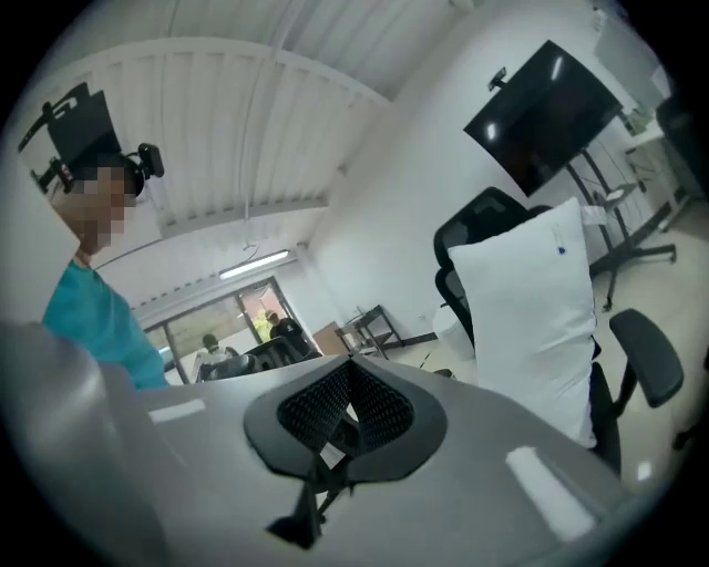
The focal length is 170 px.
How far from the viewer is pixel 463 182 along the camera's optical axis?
1.286 meters

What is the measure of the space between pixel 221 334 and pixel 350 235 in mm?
3106

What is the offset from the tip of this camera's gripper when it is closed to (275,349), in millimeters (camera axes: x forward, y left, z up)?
(530, 324, -236)

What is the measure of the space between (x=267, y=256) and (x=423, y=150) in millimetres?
2595

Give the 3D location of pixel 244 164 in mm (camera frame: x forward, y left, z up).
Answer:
(1365, 1154, 1219)

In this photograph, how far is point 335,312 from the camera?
11.692 feet

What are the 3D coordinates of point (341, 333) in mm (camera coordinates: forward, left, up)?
(3243, 252, -1064)

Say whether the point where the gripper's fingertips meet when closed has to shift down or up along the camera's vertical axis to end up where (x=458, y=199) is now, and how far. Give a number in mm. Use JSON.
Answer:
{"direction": "up", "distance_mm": 837}

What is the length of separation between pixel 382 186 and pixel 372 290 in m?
1.568

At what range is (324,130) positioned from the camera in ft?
4.993

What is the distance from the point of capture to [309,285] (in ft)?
12.234

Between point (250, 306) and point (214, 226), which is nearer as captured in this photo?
point (214, 226)

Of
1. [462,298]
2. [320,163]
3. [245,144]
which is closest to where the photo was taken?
[462,298]

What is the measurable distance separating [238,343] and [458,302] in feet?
11.979

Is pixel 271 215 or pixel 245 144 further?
pixel 271 215

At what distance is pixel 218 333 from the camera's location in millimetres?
2672

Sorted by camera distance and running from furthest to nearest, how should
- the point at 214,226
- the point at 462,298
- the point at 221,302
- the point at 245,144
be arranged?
the point at 221,302 > the point at 214,226 > the point at 245,144 > the point at 462,298

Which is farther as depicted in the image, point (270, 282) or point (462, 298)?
point (270, 282)

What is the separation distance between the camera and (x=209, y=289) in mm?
2571

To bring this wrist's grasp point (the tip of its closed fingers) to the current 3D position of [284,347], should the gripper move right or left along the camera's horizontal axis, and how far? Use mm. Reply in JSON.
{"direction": "left", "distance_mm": 309}

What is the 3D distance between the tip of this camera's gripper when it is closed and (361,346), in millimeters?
3084

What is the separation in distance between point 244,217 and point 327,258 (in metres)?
1.700

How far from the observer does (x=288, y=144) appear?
1.475 m

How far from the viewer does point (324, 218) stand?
287.9 centimetres

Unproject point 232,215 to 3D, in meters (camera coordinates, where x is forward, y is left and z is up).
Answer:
(1.754, 1.531, 0.816)

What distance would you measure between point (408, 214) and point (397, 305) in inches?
51.91

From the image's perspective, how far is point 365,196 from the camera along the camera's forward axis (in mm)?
2156
